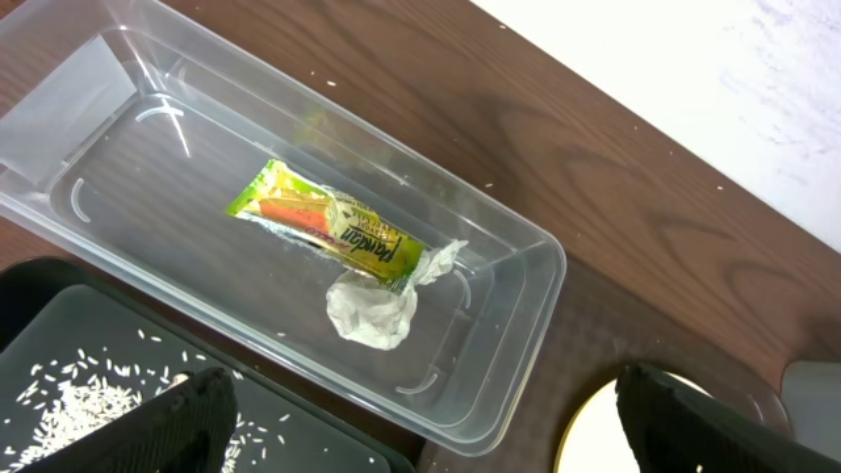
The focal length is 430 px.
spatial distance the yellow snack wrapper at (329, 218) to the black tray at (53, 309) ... 17.9 cm
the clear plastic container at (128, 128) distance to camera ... 30.4 cm
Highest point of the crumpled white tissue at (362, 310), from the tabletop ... 3.9 cm
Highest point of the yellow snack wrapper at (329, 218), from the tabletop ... 4.1 cm
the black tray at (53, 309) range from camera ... 26.4 cm
